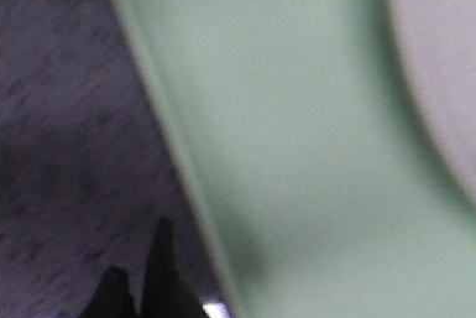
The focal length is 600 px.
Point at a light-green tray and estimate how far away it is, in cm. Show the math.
Location: (387, 309)
Endpoints: (200, 225), (425, 137)
Size in the image = √((425 - 200)² + (225 - 137)²) = 242 px
Physical size ≈ 8.2 cm
Distance = focal length × physical size / size in the image = 600 × 8.2 / 242 = 20.3 cm
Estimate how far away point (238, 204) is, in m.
0.202
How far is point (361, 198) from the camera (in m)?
0.204
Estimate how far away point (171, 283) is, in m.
0.108
